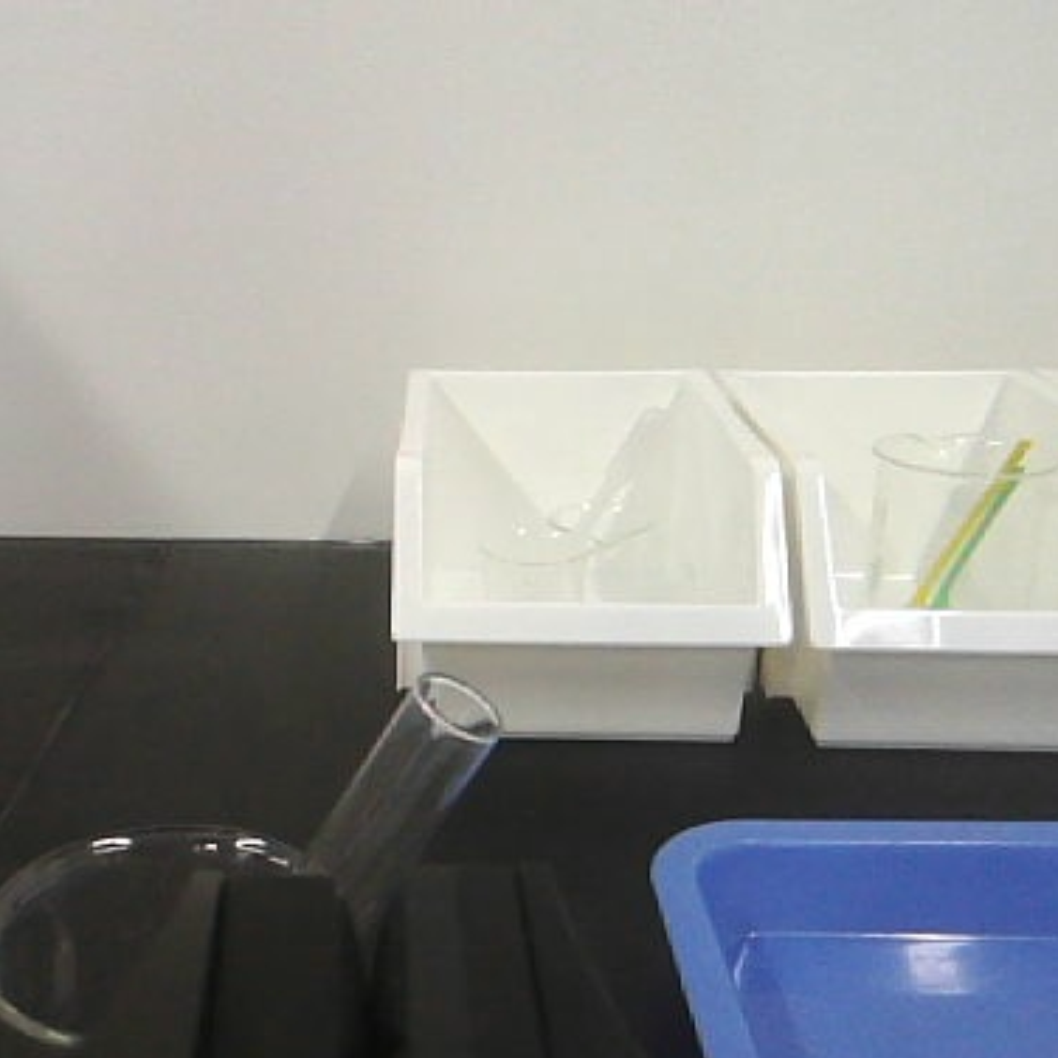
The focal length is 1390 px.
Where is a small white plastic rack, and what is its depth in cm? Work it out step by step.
Position in the image: (628, 634)
Edge pixels: (395, 555), (786, 555)
Size in the image = 786 - 395 = 391 px
Physical size ≈ 15.2 cm
Distance from the camera = focal length × physical size / size in the image = 1390 × 15.2 / 391 = 54.0 cm
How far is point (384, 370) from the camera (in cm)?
78.9
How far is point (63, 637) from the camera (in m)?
0.690
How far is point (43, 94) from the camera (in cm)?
74.9
